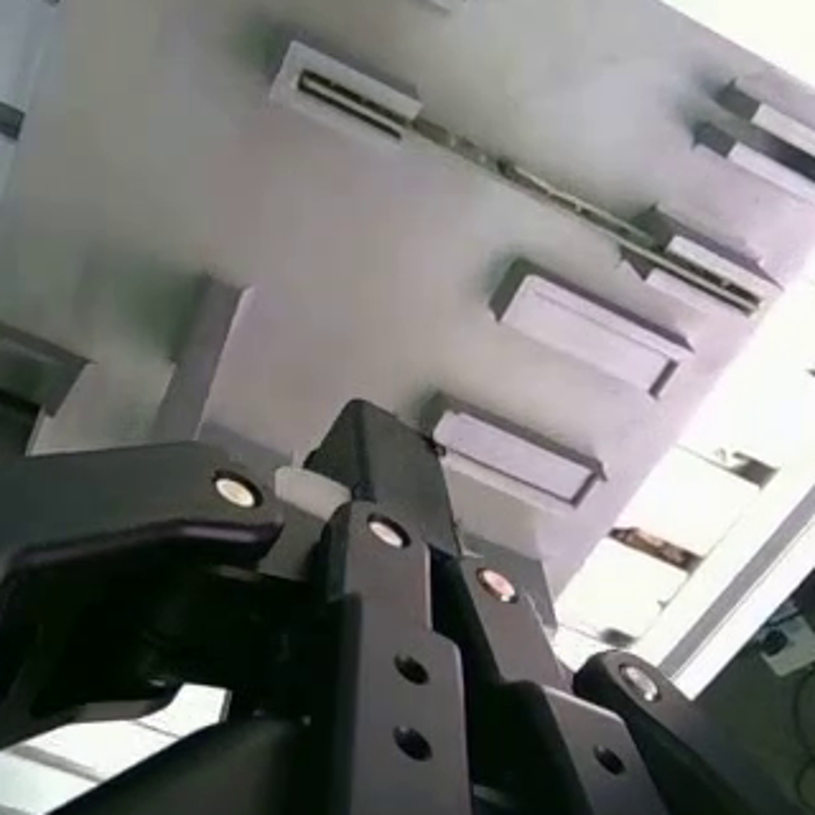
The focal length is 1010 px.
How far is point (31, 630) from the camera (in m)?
0.100
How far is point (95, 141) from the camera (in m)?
0.280
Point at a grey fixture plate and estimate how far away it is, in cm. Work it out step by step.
Pixel: (161, 179)
Edges: (35, 100), (756, 318)
Apparent span = √((756 − 35)² + (318 − 100)²) = 753 px
True span ≈ 20.6 cm
Distance = focal length × true span ÷ apparent span = 1010 × 20.6 ÷ 753 = 27.6 cm
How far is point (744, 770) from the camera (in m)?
0.113
